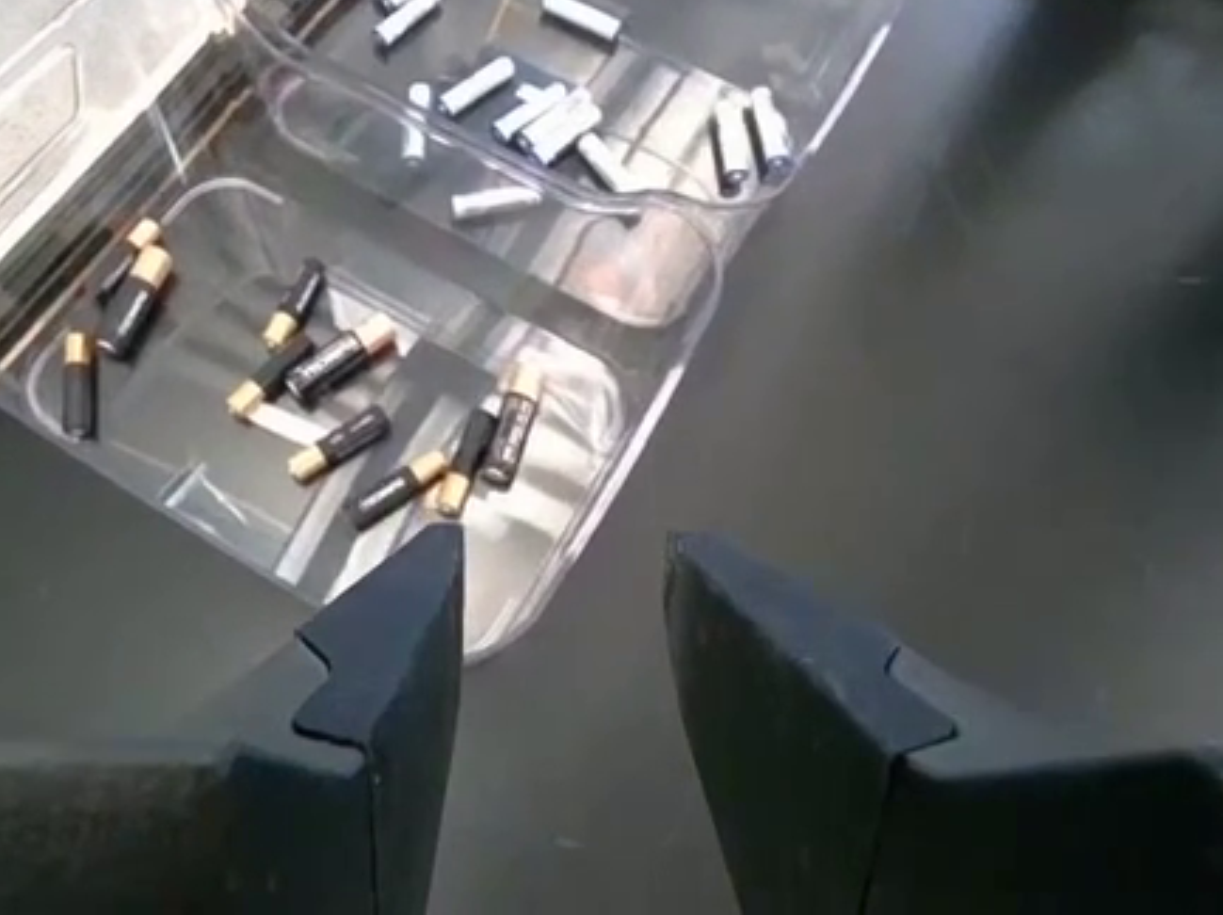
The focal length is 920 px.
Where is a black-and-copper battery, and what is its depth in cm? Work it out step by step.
Location: (351, 351)
Edge pixels: (292, 394), (393, 322)
Size in the image = sqrt((393 - 292)^2 + (394 - 322)^2) = 124 px
Real size: about 5.3 cm
Distance from the camera = focal length * real size / size in the image = 920 * 5.3 / 124 = 39.3 cm
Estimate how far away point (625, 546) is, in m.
0.364
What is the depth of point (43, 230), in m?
0.391
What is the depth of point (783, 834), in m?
0.074
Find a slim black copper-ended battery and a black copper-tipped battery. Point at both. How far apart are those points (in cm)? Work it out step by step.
Slim black copper-ended battery: pixel (139, 295), depth: about 38.8 cm
Black copper-tipped battery: pixel (365, 430), depth: about 37.0 cm
Difference across the image: about 11.4 cm
Depth difference = 38.8 - 37.0 = 1.8 cm
Total distance = sqrt(difference across the image^2 + depth difference^2) = sqrt(11.4^2 + 1.8^2) = 11.5 cm
